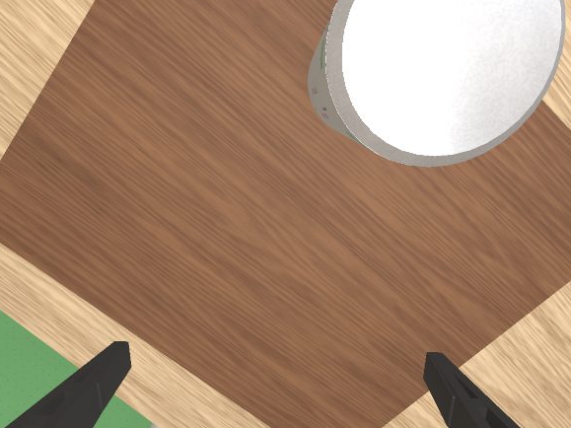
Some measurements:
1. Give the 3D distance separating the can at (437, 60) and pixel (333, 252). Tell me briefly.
The distance is about 167 millimeters.
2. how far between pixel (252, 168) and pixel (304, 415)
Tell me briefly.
217 millimeters
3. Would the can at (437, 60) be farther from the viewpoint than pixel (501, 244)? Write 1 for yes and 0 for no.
0
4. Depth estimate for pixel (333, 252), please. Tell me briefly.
Depth: 243 millimeters.
